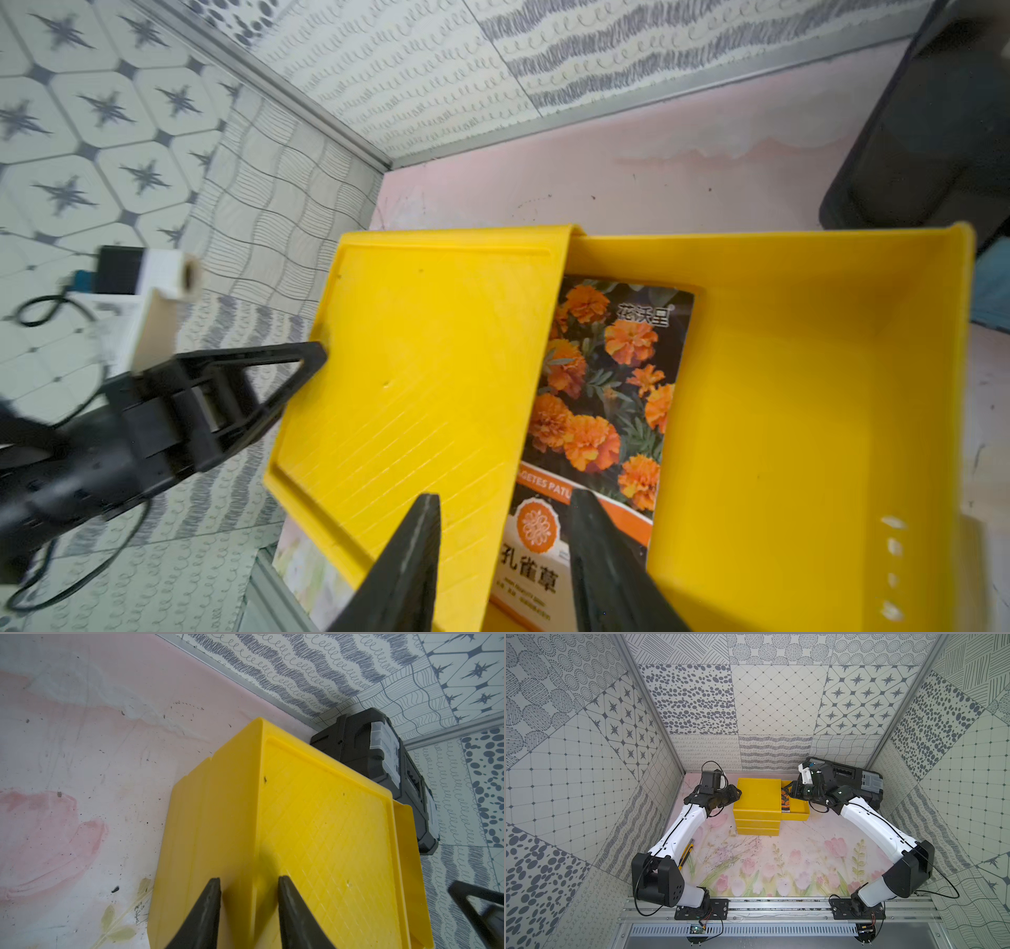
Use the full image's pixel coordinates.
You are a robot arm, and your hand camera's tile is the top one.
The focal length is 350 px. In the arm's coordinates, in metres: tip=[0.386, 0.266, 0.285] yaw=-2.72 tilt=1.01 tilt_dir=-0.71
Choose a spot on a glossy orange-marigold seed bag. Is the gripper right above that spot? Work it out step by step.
Glossy orange-marigold seed bag: at (601, 383)
Going straight down, the gripper lands at: (616, 497)
Offset right in the picture ≈ -0.001 m
Offset up in the picture ≈ 0.051 m
Picture right, in the arm's axes = (cos(yaw), sin(yaw)) = (cos(-2.72), sin(-2.72)) = (-0.912, -0.409)
Picture up, in the arm's axes = (-sin(yaw), cos(yaw)) = (0.409, -0.912)
Move = offset right · picture right + offset up · picture up = -0.001 · (-0.912, -0.409) + 0.051 · (0.409, -0.912) = (0.022, -0.046) m
Target = tip + move = (0.386, 0.266) + (0.022, -0.046) = (0.408, 0.220) m
Length of the move = √(0.022² + (-0.046)²) = 0.051 m
Lined up (within 0.02 m)? 0.051 ≥ 0.02, so no
